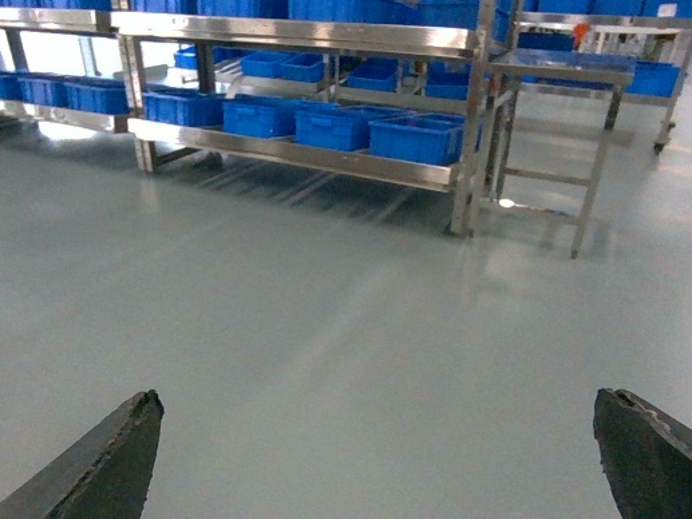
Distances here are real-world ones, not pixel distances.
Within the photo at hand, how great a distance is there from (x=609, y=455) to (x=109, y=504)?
8.4 centimetres

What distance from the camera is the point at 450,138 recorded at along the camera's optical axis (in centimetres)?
235.0

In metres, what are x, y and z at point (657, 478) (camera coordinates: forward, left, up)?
(0.082, -0.048, -0.034)

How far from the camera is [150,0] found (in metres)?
2.668

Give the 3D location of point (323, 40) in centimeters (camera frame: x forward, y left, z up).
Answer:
(230.9, 9.8, 91.4)

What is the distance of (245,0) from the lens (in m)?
2.422

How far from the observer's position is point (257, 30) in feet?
7.936

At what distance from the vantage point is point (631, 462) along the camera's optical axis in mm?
88

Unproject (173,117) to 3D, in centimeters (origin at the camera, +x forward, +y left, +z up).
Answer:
(285.6, 91.2, 75.0)

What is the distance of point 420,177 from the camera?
7.761ft

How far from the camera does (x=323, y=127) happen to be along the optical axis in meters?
2.550

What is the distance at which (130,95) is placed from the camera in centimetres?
303.3

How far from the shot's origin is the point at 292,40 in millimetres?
2365
